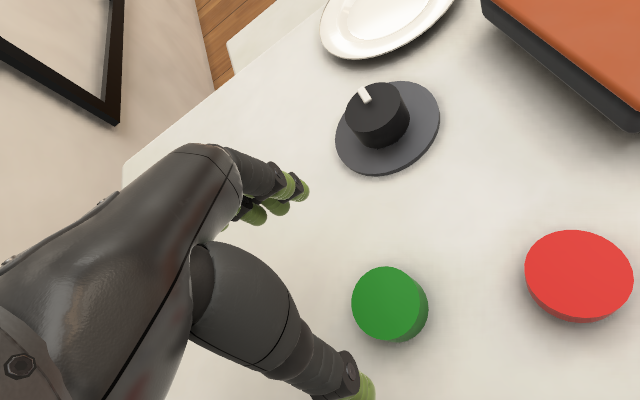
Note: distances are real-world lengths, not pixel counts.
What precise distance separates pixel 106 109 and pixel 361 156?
3.218 ft

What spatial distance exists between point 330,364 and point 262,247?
256mm

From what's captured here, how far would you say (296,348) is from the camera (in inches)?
4.60

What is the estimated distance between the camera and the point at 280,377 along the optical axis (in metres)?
0.117

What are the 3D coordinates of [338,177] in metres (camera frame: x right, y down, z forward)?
(0.019, -0.023, 0.365)

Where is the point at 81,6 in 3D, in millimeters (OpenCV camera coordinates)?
(-887, -720, 1302)

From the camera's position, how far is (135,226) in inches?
3.33

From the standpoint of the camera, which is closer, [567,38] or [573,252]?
[573,252]

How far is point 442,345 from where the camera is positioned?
256mm

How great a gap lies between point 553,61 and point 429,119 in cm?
10.3

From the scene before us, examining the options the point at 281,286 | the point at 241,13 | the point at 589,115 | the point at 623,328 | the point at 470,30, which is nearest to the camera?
the point at 281,286

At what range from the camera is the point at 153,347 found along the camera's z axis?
0.235ft

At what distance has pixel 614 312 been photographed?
217mm

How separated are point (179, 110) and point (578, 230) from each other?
1.572 metres

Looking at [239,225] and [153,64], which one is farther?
[153,64]

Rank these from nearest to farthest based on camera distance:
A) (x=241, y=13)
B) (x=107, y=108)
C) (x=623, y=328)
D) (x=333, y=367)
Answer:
(x=333, y=367) → (x=623, y=328) → (x=107, y=108) → (x=241, y=13)

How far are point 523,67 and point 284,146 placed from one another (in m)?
0.257

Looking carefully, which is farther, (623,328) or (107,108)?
(107,108)

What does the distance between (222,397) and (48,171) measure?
30.14 inches

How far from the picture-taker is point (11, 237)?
668mm

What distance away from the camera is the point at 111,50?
1227mm

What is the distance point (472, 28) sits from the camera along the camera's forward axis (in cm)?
35.7

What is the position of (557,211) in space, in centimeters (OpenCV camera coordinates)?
(17.3, 0.8, 25.4)
